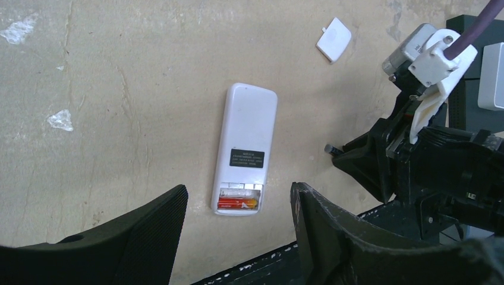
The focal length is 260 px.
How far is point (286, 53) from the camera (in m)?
0.291
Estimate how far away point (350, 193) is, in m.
0.349
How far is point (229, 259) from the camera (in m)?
0.276
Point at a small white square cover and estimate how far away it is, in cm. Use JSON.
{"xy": [334, 39], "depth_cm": 31.4}
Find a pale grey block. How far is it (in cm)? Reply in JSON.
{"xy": [492, 77], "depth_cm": 41.4}
